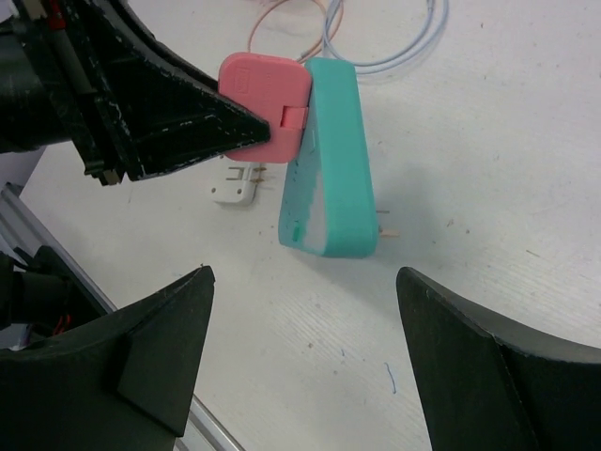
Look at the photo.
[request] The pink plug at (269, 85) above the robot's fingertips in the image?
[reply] Yep.
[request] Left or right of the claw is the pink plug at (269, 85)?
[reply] Left.
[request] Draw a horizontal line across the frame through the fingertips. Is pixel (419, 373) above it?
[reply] Nope.
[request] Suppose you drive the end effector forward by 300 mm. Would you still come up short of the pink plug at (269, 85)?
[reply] Nope
